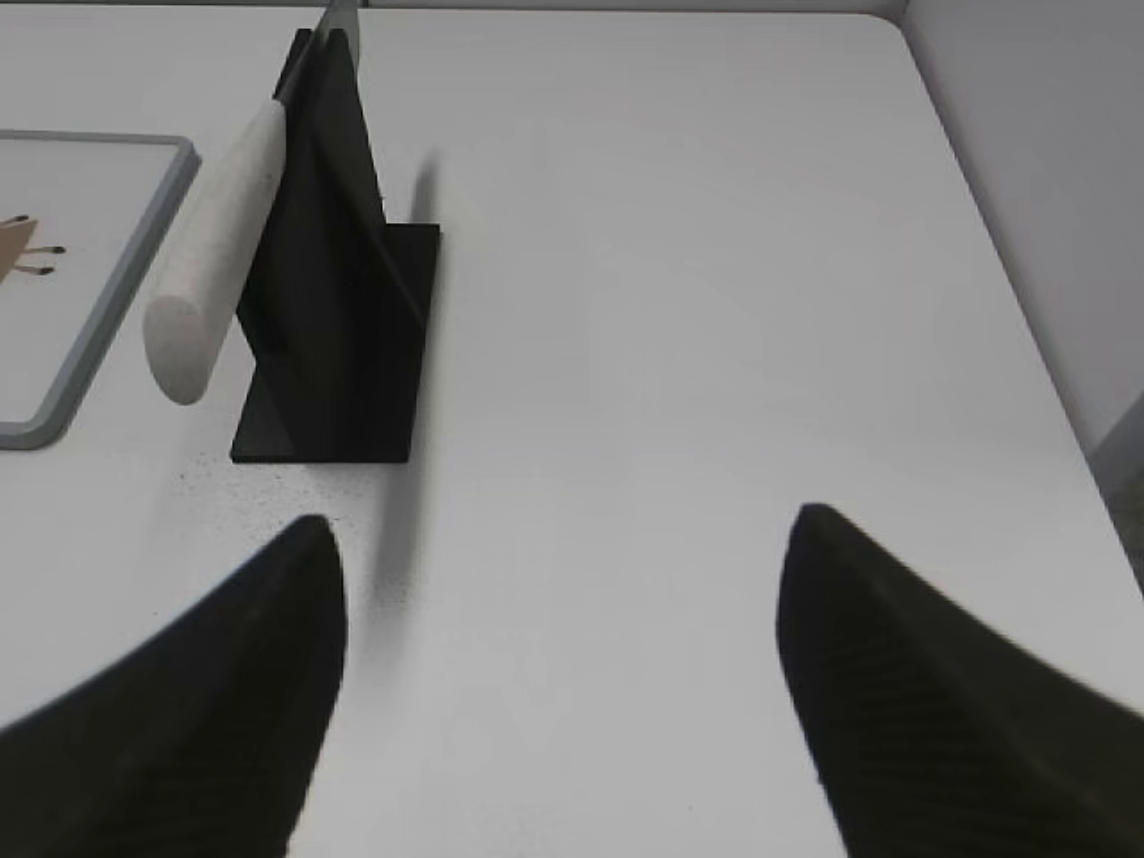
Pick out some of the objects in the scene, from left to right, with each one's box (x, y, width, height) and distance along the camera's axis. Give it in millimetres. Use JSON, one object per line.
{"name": "gray-rimmed white tray", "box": [0, 130, 198, 319], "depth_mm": 487}
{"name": "white cylindrical roll", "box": [143, 100, 143, 304], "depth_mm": 244}
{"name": "black metal stand", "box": [231, 30, 209, 433], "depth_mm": 375}

